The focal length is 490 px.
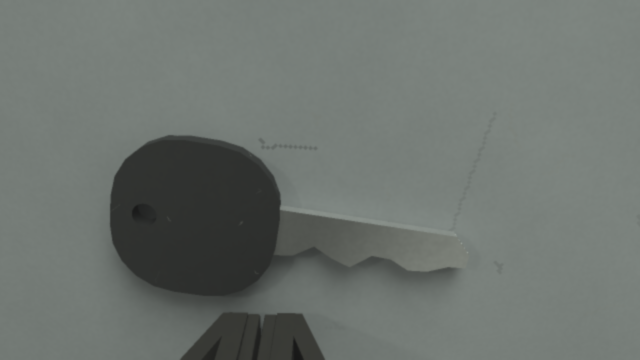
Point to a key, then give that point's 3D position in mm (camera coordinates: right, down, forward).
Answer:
[240,221], at (-13, 7, 80)

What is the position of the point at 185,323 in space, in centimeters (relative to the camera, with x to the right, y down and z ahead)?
(-2.5, 2.7, 9.0)

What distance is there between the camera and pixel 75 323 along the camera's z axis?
0.294 feet

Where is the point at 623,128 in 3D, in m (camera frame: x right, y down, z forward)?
(0.049, -0.008, 0.078)

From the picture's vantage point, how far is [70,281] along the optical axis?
0.087 m

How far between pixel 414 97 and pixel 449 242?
0.99 inches

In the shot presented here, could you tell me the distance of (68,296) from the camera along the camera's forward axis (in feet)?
0.288

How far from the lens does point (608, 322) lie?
0.296ft

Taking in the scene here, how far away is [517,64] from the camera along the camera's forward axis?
2.93 inches

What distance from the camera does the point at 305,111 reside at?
3.02 inches

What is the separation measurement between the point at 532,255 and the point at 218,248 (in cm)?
5.4

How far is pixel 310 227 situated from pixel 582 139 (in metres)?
0.046

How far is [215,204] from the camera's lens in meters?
0.079

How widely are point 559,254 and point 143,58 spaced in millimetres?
77

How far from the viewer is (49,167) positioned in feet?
0.261
